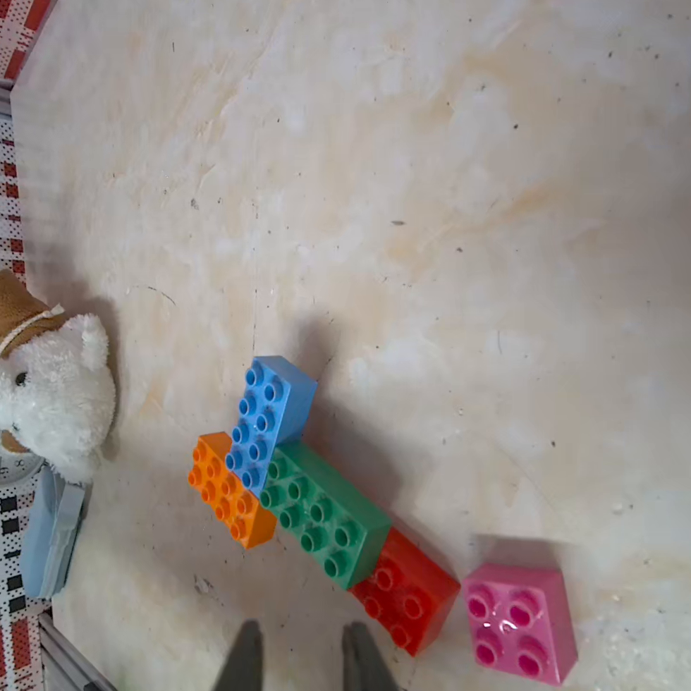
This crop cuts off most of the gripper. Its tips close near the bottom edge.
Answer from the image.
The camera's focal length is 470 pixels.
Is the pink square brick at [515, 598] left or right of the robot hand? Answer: right
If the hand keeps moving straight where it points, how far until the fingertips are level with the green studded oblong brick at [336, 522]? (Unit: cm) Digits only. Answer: 10.3
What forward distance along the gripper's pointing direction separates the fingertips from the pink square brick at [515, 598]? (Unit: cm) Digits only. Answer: 6.1
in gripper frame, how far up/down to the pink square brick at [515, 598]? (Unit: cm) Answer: down by 5.5
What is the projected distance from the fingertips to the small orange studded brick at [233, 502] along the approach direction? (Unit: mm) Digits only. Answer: 152
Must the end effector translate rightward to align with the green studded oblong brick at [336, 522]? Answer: Yes.
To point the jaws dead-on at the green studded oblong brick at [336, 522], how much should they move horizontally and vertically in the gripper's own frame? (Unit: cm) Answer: right by 1.9, down by 6.0
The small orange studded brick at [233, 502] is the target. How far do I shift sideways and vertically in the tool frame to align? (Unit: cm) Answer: left by 3.5, down by 8.9
